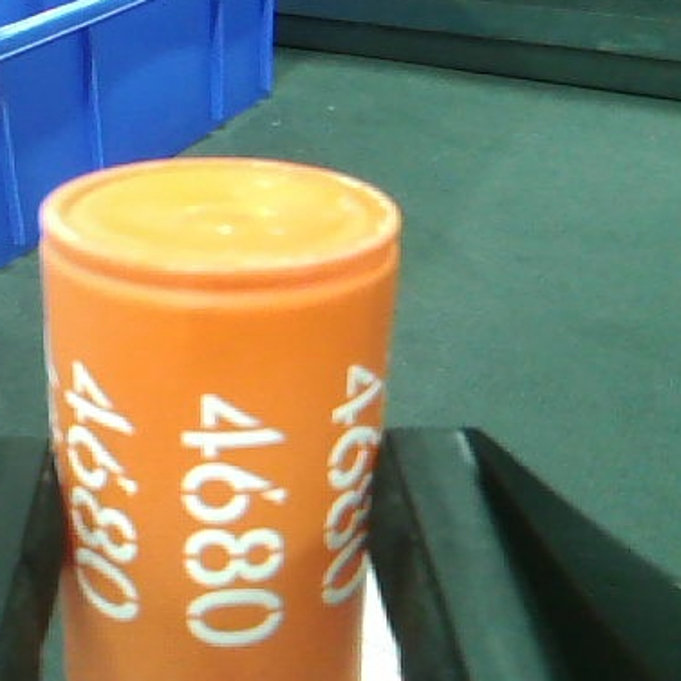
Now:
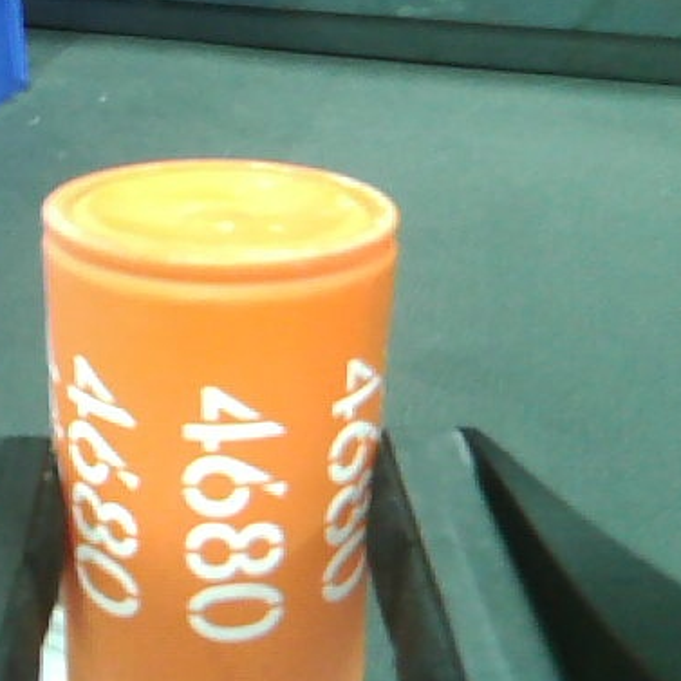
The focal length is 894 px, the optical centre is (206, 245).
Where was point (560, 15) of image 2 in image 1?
out of view
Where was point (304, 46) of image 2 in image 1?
[509, 71]
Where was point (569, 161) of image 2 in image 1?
out of view
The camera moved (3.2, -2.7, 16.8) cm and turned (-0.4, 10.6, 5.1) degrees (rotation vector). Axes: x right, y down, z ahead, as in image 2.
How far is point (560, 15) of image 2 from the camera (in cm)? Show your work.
In image 1: out of view, so can't triangulate
Estimated depth ≈ 73.6 cm
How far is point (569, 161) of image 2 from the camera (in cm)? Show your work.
In image 1: out of view, so can't triangulate
Estimated depth ≈ 62.4 cm
